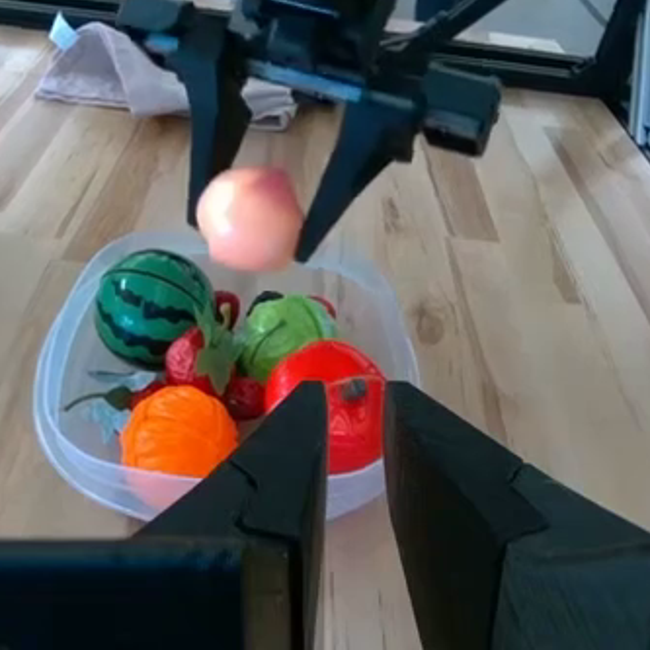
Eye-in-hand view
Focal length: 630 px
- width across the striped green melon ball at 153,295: 59 millimeters
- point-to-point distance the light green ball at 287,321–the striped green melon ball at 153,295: 67 millimeters
